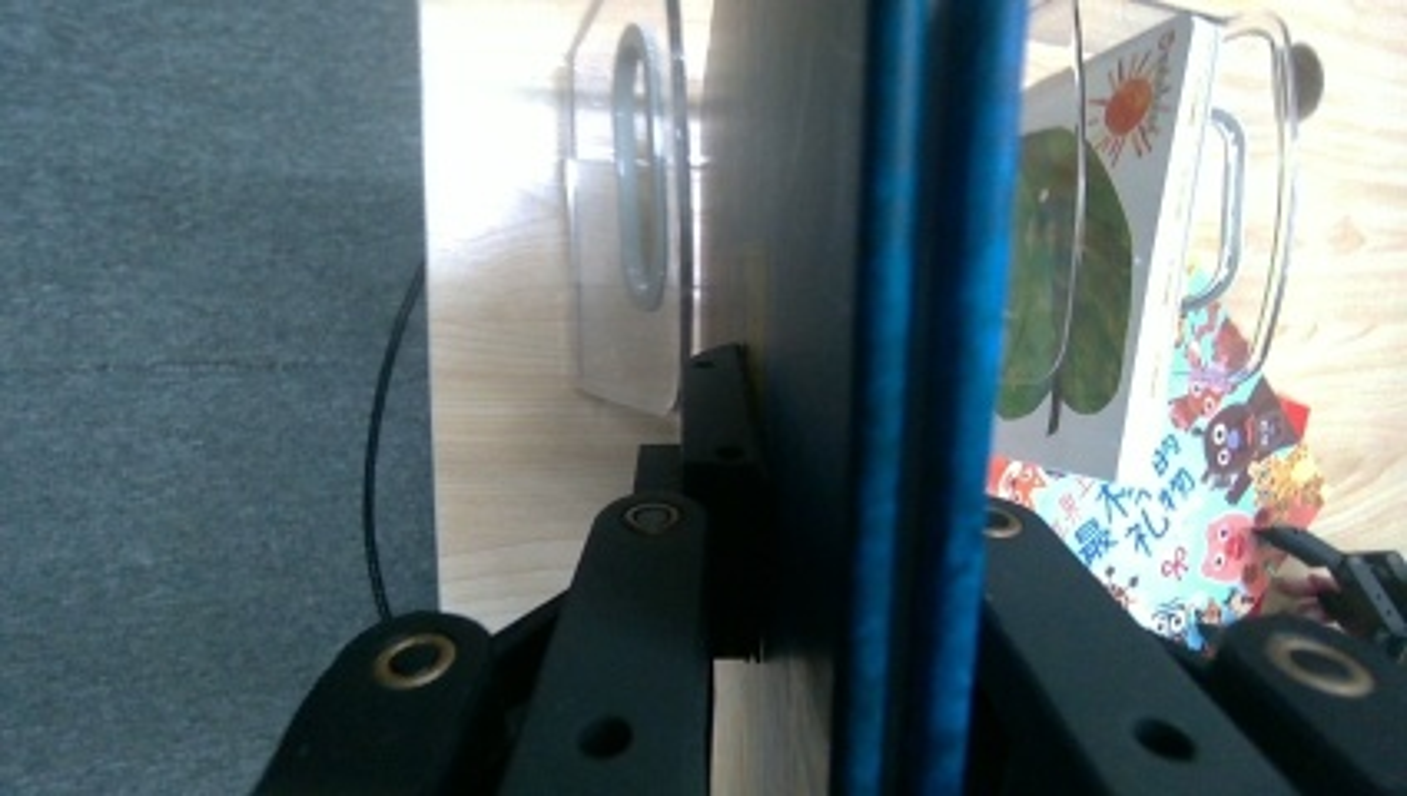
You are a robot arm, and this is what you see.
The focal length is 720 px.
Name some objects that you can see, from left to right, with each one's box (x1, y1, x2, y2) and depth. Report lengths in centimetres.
1. colorful picture book: [989, 305, 1324, 650]; 44.8 cm
2. white picture book: [992, 17, 1221, 484]; 29.5 cm

